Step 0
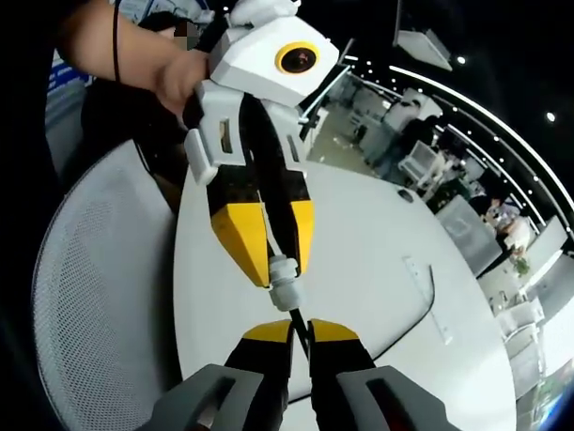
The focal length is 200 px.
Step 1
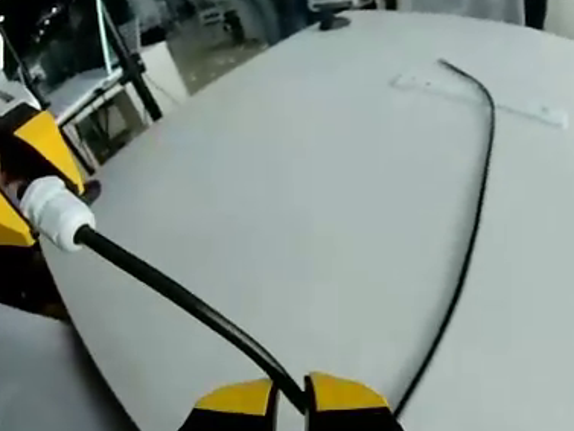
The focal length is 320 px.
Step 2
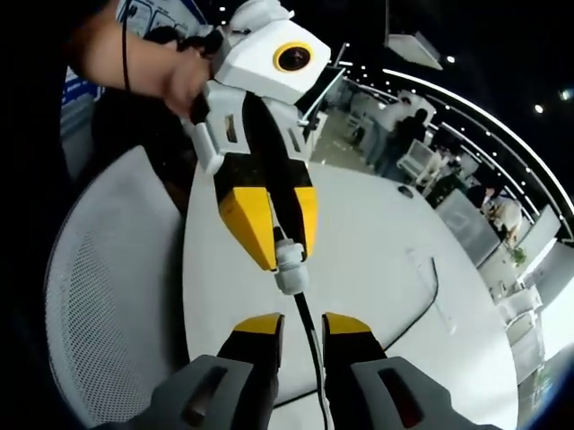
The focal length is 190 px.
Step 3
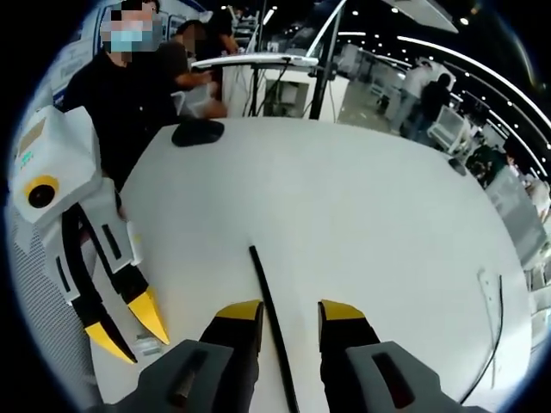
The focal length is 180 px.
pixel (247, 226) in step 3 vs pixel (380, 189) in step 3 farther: pixel (380, 189) in step 3
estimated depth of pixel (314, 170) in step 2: 26 inches
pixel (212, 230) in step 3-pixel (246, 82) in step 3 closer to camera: pixel (212, 230) in step 3
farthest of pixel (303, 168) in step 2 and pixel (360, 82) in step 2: pixel (360, 82) in step 2
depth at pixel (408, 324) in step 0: 13 inches
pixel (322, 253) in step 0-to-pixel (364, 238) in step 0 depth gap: 3 inches
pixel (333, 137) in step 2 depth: 151 inches
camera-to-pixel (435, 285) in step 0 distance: 19 inches
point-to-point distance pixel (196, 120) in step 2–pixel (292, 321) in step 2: 11 inches
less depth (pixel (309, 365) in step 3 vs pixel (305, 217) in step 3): pixel (309, 365) in step 3
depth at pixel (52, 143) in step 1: 4 inches
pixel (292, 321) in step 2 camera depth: 11 inches
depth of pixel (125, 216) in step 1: 17 inches
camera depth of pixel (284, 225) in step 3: 8 inches
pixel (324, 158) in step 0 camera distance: 112 inches
